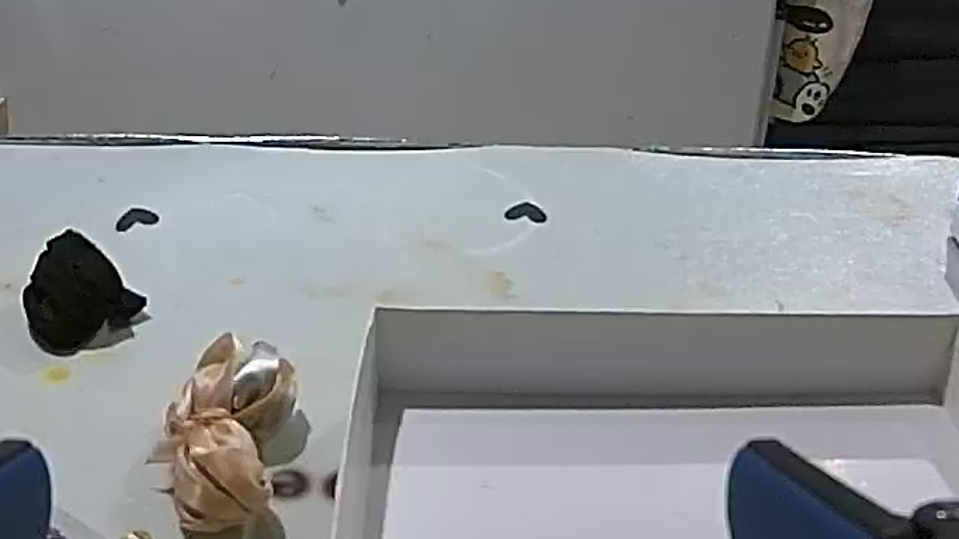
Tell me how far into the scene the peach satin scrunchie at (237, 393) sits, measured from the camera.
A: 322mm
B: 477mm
B
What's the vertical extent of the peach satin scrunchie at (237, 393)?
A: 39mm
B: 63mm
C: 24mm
A
